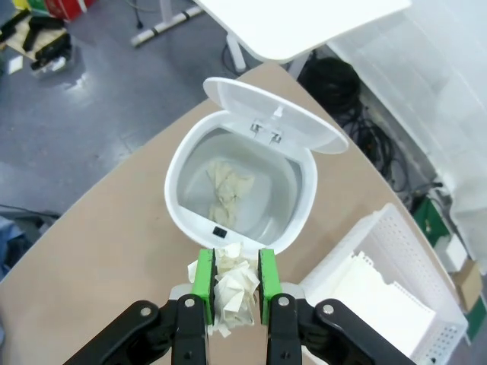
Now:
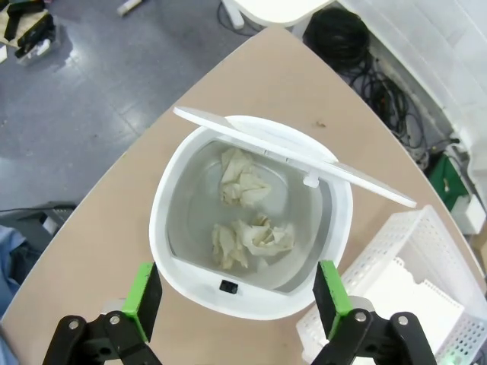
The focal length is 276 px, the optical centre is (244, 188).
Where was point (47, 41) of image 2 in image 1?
[63, 59]
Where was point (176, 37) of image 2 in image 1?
[182, 73]
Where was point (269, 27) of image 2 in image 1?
[266, 63]
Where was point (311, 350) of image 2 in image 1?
hidden
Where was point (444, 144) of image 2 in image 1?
[428, 187]
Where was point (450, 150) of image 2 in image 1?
[432, 193]
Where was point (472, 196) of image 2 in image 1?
[453, 235]
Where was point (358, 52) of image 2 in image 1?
[349, 99]
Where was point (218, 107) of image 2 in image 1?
hidden
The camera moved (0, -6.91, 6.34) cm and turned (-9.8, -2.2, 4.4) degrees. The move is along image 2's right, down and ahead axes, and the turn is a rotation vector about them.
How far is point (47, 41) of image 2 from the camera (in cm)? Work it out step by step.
In image 1: (63, 59)
Lens distortion: too large to triangulate
Depth ≈ 105.0 cm
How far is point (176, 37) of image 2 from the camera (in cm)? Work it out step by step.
In image 1: (182, 73)
Lens distortion: too large to triangulate
Depth ≈ 122.5 cm
